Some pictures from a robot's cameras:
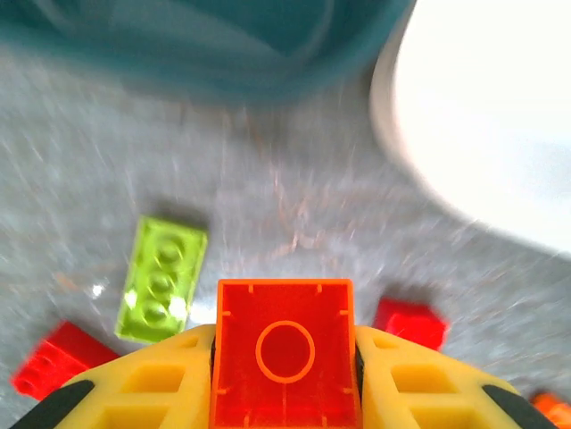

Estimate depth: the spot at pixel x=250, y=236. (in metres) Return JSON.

{"result_m": 0.18}

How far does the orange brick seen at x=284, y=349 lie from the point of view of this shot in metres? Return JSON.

{"result_m": 0.08}

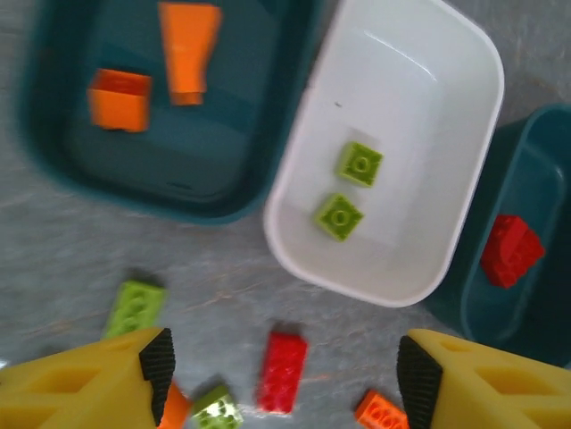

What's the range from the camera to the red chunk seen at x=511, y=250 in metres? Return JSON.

{"result_m": 0.35}

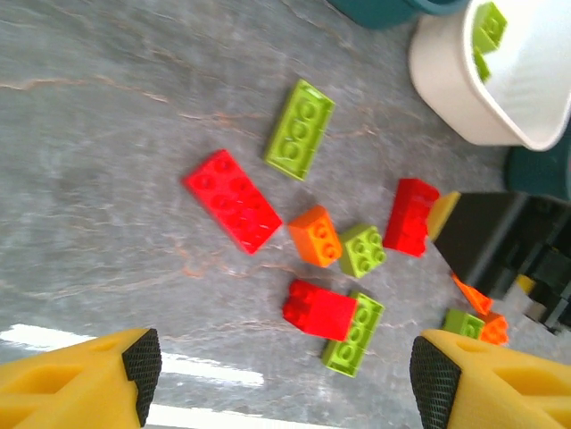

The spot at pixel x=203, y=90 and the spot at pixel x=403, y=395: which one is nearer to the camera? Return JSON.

{"result": "spot at pixel x=203, y=90"}

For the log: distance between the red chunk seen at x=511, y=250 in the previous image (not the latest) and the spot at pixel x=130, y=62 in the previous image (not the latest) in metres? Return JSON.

{"result_m": 0.39}

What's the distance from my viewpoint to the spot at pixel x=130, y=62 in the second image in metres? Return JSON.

{"result_m": 0.27}

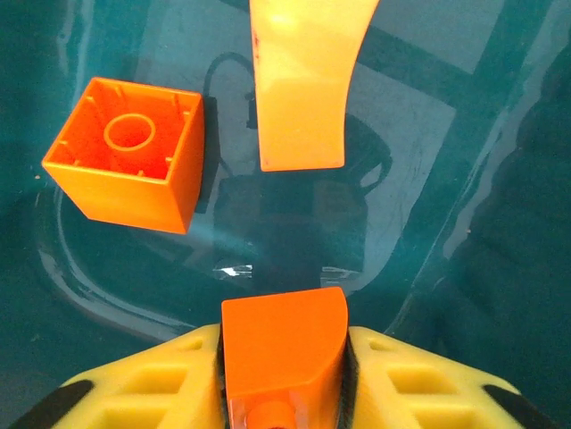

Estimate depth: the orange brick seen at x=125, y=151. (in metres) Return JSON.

{"result_m": 0.09}

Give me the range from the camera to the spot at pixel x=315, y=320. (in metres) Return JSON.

{"result_m": 0.08}

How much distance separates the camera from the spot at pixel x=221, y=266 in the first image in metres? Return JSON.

{"result_m": 0.19}

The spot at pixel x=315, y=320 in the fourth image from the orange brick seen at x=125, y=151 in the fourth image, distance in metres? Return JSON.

{"result_m": 0.06}

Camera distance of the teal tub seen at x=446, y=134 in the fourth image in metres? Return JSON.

{"result_m": 0.11}

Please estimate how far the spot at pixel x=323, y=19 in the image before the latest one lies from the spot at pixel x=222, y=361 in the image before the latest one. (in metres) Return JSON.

{"result_m": 0.26}

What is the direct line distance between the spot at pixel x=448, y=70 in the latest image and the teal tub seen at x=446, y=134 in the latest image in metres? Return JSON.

{"result_m": 0.02}

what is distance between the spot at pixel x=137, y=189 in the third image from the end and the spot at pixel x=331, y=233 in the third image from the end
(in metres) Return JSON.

{"result_m": 0.16}

